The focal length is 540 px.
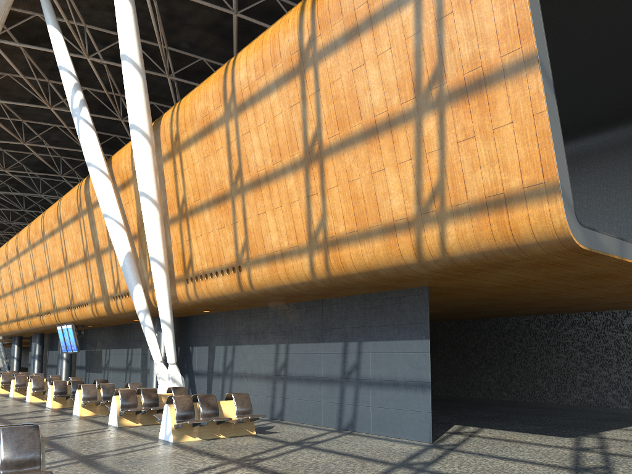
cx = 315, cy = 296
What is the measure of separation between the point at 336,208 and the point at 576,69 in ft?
25.5

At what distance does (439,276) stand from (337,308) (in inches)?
145

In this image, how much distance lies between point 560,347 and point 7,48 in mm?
28969

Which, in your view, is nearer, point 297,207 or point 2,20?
point 297,207

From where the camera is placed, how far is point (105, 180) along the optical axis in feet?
54.6

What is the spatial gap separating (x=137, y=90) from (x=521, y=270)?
10.4 m

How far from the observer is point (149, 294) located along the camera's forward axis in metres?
16.7

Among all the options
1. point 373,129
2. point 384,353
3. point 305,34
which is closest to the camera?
point 373,129

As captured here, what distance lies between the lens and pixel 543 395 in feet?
64.5

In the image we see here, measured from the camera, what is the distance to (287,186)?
35.4 feet

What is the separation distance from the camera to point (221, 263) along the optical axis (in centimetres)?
1318

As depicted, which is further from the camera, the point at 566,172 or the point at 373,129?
the point at 373,129

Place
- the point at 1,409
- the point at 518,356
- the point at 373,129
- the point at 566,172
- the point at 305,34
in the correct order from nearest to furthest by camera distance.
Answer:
the point at 566,172
the point at 373,129
the point at 305,34
the point at 1,409
the point at 518,356

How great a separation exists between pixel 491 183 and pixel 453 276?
2297mm

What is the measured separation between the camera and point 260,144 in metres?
11.2

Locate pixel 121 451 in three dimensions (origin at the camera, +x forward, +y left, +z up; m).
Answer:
(9.52, 3.41, -2.72)

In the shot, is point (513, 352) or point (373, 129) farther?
point (513, 352)

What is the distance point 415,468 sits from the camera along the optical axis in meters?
8.06

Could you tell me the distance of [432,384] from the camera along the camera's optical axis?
77.3 ft

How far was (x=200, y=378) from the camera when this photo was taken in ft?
58.0

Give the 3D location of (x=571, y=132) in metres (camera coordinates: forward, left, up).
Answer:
(17.35, -8.14, 5.22)

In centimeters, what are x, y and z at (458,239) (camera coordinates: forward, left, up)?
(804, -210, 84)

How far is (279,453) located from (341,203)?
4505mm
